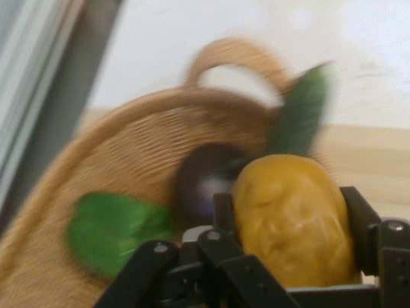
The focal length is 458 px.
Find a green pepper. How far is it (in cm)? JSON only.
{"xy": [111, 229], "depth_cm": 37.6}
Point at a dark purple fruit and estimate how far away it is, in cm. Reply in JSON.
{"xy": [206, 176], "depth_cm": 36.2}
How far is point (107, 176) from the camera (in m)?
0.420
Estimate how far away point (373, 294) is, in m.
0.112
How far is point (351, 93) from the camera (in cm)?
43.5
